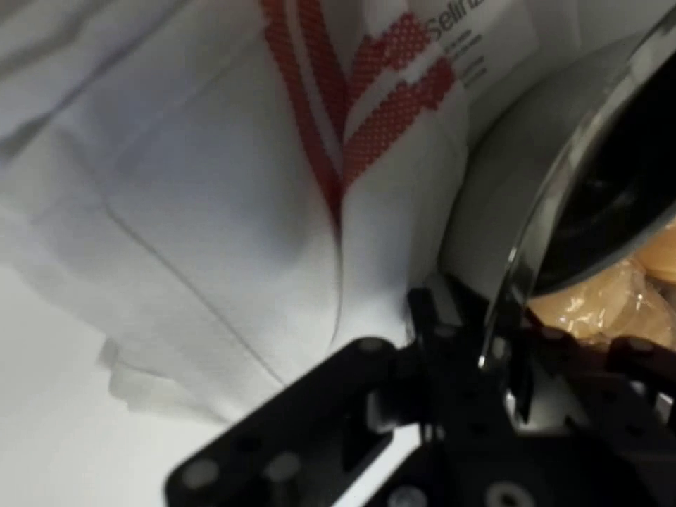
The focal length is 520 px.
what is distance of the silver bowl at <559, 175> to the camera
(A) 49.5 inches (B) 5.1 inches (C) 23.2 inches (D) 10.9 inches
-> (B) 5.1 inches
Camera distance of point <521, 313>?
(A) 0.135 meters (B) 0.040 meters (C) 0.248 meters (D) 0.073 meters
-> (A) 0.135 meters
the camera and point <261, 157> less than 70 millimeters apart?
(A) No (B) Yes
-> (A) No
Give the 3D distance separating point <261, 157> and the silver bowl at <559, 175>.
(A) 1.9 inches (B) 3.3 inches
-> (B) 3.3 inches
